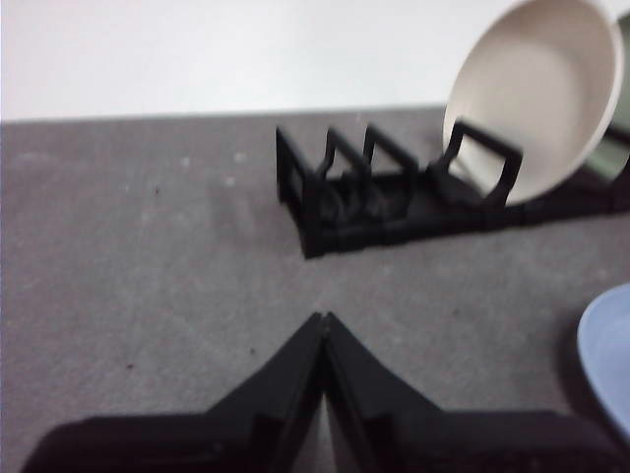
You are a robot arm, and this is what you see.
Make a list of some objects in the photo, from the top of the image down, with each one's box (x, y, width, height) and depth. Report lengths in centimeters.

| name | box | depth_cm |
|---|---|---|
| white plate | [443, 0, 181, 205] | 42.8 |
| green plate | [585, 14, 45, 166] | 47.5 |
| black dish rack | [276, 119, 354, 139] | 41.8 |
| white plate | [578, 284, 52, 157] | 28.9 |

